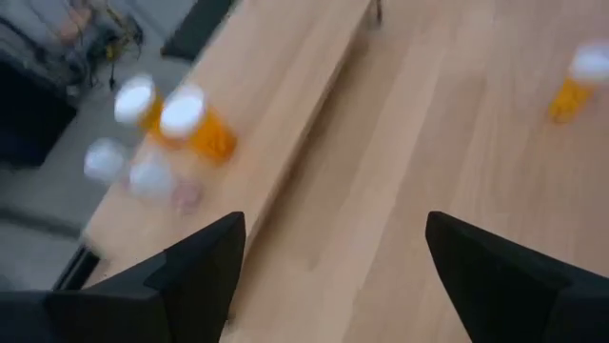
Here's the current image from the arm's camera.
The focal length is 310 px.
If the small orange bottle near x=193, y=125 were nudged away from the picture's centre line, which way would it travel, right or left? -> Left.
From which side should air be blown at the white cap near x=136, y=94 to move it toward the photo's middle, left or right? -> Left.
